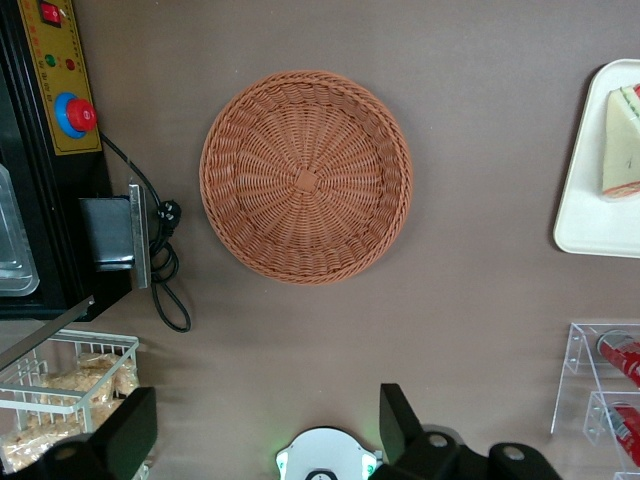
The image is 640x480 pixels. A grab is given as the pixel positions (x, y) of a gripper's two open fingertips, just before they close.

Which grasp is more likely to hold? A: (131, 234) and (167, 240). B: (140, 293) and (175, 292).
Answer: A

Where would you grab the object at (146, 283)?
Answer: [[130, 229], [169, 242]]

